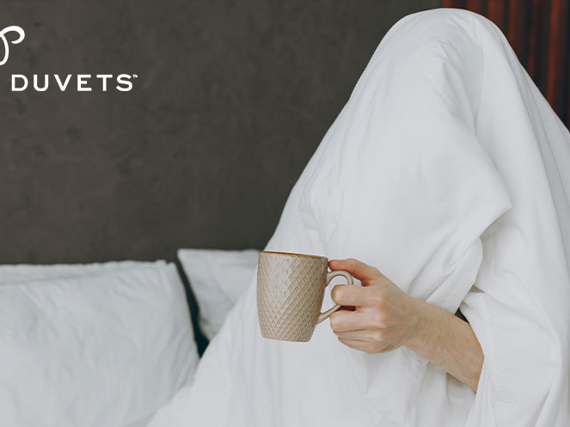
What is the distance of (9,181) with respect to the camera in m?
1.77

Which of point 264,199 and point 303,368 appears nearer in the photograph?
point 303,368

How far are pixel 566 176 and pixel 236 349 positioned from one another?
0.62 m

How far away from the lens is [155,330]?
1.73m

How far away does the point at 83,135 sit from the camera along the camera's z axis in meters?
1.86

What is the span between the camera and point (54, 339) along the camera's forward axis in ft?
5.15

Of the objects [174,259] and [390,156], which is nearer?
[390,156]

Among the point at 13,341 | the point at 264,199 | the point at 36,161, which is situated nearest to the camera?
the point at 13,341

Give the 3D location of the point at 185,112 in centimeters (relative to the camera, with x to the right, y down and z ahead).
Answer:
(-29, -30, 202)

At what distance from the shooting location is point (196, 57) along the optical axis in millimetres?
2020

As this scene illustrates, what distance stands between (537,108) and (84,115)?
4.01ft

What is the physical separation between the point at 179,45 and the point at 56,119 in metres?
0.42

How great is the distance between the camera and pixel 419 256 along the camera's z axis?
3.09 feet

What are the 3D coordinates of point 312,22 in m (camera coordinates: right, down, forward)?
(0.09, -0.61, 2.21)

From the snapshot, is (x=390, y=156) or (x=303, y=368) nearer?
(x=390, y=156)

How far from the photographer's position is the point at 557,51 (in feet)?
8.79

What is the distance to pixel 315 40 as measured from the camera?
2.21 m

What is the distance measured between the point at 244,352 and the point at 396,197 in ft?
1.44

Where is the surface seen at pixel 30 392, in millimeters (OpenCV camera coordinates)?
(-557, 391, 1493)

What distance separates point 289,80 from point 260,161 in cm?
28

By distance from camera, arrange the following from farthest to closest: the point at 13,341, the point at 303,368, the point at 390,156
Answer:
the point at 13,341 > the point at 303,368 > the point at 390,156

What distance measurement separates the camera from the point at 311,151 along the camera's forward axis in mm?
2237

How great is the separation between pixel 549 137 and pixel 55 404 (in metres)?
1.14
